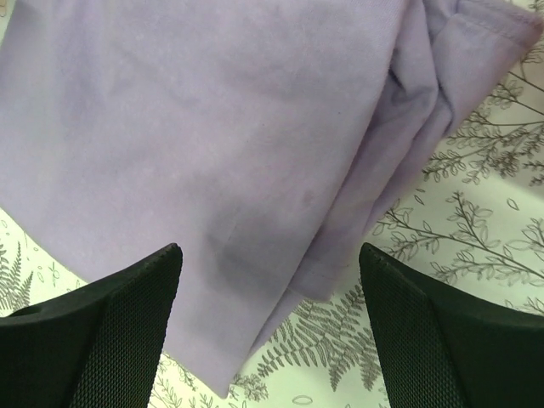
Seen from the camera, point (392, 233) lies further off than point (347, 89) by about 38 millimeters.
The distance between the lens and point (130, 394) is 98 millimeters.
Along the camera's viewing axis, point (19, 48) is 215 millimeters out.
